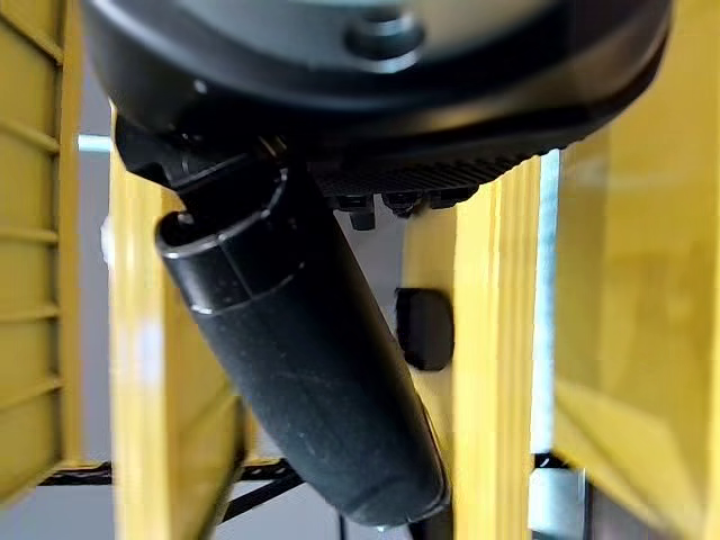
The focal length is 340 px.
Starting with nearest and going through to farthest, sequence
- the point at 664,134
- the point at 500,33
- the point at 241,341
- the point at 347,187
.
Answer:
the point at 500,33 → the point at 241,341 → the point at 347,187 → the point at 664,134

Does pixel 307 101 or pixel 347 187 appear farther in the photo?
pixel 347 187

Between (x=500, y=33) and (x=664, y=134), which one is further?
(x=664, y=134)

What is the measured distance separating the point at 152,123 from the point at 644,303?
730 mm

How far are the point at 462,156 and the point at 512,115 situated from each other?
16 mm

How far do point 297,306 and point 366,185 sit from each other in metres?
0.04

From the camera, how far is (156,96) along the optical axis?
4.8 cm

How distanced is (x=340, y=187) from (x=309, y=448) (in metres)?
0.06

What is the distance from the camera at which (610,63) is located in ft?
0.13

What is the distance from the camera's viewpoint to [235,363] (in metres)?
0.07

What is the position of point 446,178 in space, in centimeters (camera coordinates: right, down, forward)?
(2.1, -2.4, 8.0)

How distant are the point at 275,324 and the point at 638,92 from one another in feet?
0.26

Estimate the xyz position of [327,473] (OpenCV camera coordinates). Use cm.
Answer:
(-0.7, 4.5, 8.0)

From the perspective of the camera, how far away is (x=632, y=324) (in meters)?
0.59

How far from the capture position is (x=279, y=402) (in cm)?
7.3

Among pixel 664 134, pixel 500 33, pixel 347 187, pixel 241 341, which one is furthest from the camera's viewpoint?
pixel 664 134

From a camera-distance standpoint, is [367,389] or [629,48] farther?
[367,389]

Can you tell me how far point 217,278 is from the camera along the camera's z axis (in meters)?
0.06

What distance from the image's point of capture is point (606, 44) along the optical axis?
37 millimetres

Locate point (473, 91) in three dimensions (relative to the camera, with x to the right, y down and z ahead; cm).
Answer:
(1.5, -2.5, 4.5)

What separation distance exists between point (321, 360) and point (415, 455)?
0.04 meters

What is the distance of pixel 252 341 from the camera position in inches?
2.66

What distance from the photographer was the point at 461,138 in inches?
2.25
